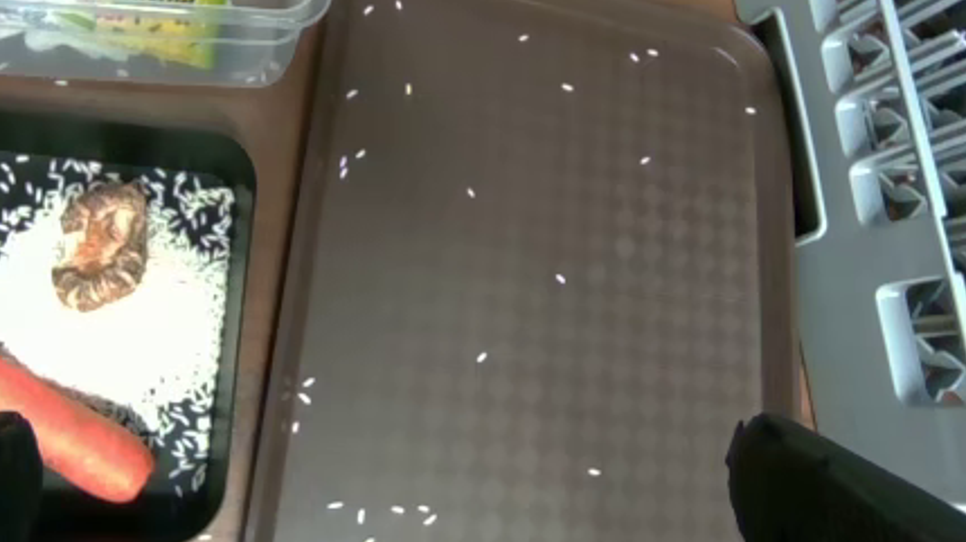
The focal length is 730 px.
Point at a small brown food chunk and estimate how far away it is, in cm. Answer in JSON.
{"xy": [97, 273], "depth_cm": 33.6}
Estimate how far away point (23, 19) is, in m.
0.320
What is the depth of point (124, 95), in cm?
38.8
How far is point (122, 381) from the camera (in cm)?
34.7
